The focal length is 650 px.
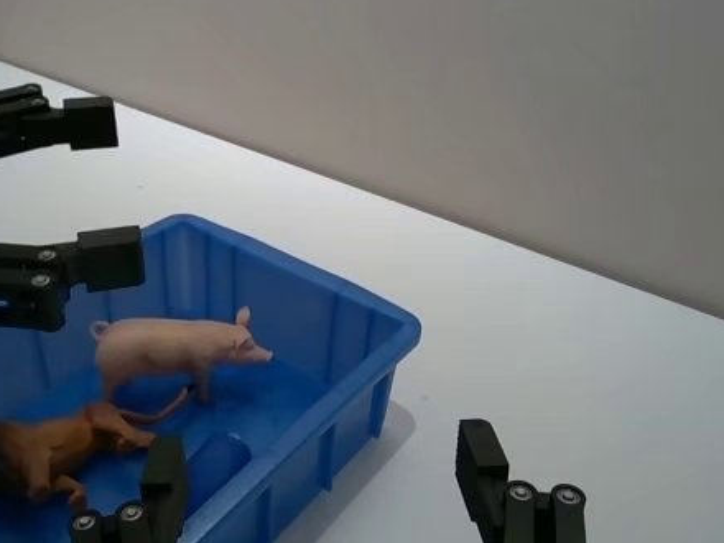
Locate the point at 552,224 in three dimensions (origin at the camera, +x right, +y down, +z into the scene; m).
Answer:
(0.151, -0.037, 0.535)

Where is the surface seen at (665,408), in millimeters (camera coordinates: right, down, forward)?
(180, 82, 401)

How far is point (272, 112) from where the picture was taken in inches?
25.04

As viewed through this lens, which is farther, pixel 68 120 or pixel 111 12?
pixel 111 12

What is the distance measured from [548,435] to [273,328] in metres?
0.17

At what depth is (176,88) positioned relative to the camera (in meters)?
0.69

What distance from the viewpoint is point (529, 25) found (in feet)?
1.58

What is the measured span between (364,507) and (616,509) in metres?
0.13

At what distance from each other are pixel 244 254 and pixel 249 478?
0.16m

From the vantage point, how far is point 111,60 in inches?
28.47

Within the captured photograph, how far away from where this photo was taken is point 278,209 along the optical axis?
0.56m

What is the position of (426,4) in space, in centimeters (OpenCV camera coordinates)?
(5.0, -20.9, 51.3)

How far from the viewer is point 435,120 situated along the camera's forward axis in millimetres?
551

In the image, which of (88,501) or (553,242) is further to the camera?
(553,242)

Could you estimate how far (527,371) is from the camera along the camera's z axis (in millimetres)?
417

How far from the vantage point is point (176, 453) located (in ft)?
0.52

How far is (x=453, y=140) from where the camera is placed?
0.55m

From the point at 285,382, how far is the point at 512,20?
31.1 centimetres

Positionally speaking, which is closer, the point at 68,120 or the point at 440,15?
the point at 68,120

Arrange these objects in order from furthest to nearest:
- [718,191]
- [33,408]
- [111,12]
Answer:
[111,12]
[718,191]
[33,408]

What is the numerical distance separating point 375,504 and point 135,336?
149 mm

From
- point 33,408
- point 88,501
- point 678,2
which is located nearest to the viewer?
point 88,501

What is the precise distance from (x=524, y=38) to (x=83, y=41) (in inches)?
20.52
